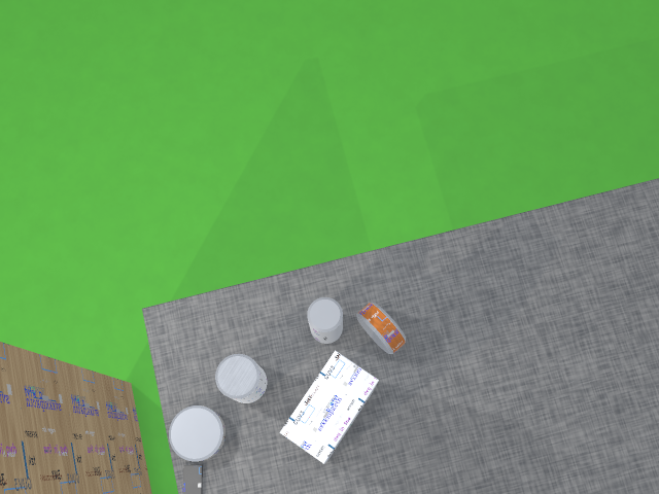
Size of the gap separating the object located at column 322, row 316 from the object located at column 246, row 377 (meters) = 0.097
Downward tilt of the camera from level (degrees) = 75
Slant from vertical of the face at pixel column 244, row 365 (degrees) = 90
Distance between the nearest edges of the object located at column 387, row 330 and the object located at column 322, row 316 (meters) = 0.023
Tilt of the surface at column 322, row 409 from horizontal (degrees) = 0
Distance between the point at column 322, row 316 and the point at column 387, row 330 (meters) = 0.112
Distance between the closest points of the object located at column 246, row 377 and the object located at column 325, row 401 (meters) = 0.074
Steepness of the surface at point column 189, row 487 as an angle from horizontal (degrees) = 0
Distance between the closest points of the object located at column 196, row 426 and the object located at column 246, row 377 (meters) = 0.033
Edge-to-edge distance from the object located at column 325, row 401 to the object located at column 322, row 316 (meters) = 0.042
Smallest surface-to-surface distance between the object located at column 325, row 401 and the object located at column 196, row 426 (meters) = 0.104
